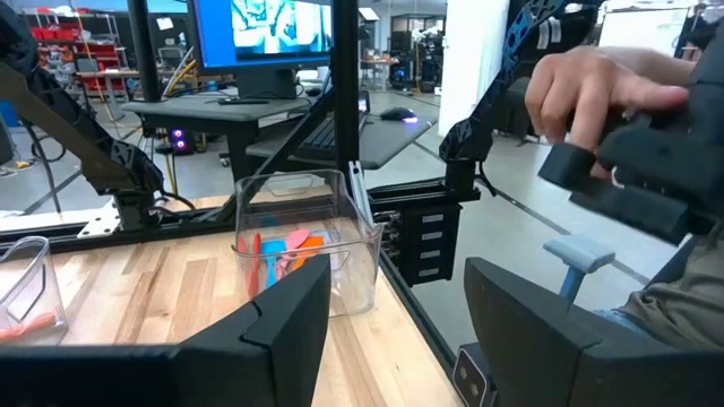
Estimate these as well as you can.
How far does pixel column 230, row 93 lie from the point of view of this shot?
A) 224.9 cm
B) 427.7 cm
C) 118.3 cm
C)
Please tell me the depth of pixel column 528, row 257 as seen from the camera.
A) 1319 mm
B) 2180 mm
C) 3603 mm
B)
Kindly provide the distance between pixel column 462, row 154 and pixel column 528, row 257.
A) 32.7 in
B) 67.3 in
B)
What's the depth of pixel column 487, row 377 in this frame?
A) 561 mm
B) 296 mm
B)
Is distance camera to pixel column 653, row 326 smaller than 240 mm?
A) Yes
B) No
B)
